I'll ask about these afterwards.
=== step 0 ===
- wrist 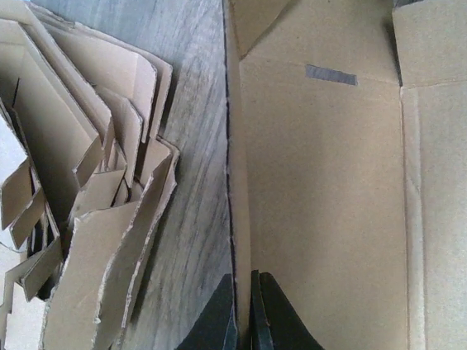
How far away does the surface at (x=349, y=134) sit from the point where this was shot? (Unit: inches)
6.2 inches.
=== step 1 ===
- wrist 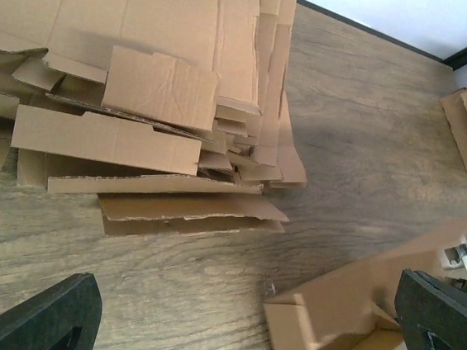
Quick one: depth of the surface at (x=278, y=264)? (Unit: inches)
14.7 inches.
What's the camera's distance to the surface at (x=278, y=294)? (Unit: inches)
14.2 inches.
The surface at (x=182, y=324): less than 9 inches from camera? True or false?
False.
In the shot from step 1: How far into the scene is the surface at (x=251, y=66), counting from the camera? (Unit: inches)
13.3 inches.
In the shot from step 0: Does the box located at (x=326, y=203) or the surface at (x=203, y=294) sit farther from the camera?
The surface at (x=203, y=294).
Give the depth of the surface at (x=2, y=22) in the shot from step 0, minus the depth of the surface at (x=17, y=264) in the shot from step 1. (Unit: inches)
3.5 inches.
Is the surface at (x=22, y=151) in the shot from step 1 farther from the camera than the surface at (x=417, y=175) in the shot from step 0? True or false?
True.
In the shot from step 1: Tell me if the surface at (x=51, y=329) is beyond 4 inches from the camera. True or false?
False.
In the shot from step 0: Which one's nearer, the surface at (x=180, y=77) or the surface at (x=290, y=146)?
The surface at (x=290, y=146).
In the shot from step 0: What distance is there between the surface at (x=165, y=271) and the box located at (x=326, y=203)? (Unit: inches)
6.6 inches.
